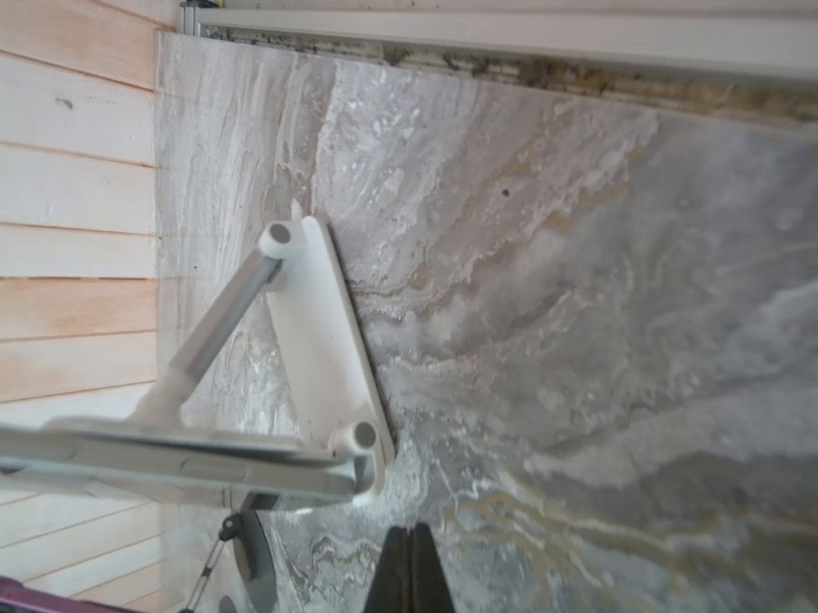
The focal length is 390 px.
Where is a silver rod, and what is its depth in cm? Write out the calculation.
Location: (197, 354)
Edge pixels: (184, 372), (264, 256)
Span in pixels = √((264 - 184)² + (372 - 256)²) = 141 px
True span ≈ 5.5 cm
Distance = focal length × true span / span in pixels = 390 × 5.5 / 141 = 15.2 cm
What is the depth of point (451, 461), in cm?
13.1
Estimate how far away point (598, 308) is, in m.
0.092
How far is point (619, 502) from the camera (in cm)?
9.2
